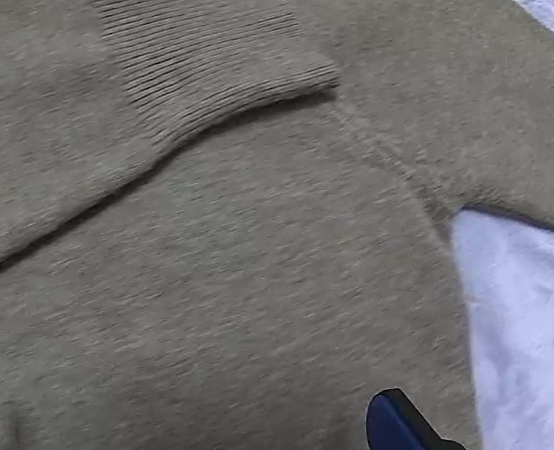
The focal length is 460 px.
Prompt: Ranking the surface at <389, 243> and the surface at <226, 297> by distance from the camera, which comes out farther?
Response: Of the surface at <389, 243> and the surface at <226, 297>, the camera is farther from the surface at <389, 243>.

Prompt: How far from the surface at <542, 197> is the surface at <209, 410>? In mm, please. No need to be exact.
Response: From the surface at <209, 410> to the surface at <542, 197> it is 180 mm.

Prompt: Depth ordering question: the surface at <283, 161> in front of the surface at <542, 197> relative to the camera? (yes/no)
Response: Yes.

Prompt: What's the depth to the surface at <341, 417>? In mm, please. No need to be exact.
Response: Measured from the camera, the surface at <341, 417> is 141 mm away.

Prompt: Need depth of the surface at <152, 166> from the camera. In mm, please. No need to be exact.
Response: Along the camera's viewing axis, the surface at <152, 166> is 137 mm out.

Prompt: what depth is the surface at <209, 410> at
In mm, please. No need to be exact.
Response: Along the camera's viewing axis, the surface at <209, 410> is 129 mm out.

